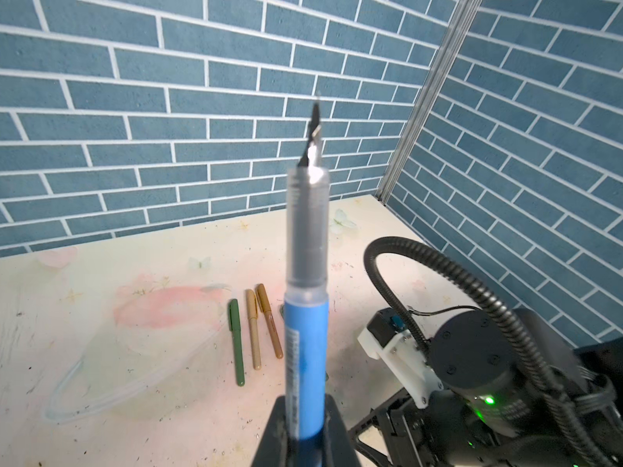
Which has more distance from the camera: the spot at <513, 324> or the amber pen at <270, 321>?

amber pen at <270, 321>

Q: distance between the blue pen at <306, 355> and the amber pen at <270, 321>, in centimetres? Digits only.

39.6

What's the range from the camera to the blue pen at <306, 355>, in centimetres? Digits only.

6.6

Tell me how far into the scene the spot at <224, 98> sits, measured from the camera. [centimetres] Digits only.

47.5

